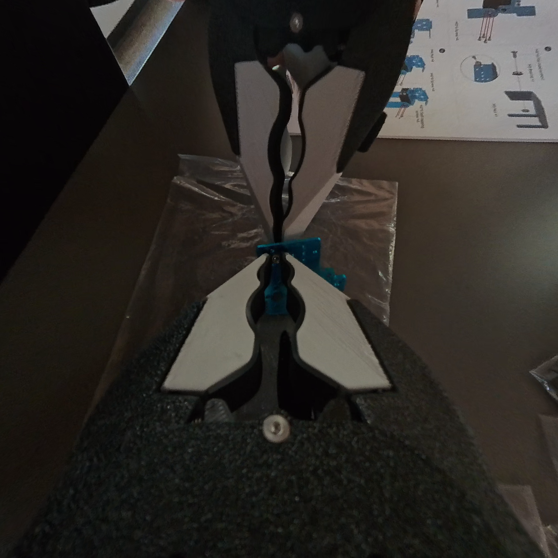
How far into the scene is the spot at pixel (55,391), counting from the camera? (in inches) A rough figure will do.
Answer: 6 inches
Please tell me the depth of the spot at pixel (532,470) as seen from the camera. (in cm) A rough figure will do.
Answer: 13 centimeters
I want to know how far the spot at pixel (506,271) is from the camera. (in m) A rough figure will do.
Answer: 0.16 meters
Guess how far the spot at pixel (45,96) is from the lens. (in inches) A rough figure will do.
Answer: 7 inches
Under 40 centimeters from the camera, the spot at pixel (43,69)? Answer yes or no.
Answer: yes
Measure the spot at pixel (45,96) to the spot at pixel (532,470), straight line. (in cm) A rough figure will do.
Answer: 39 centimeters
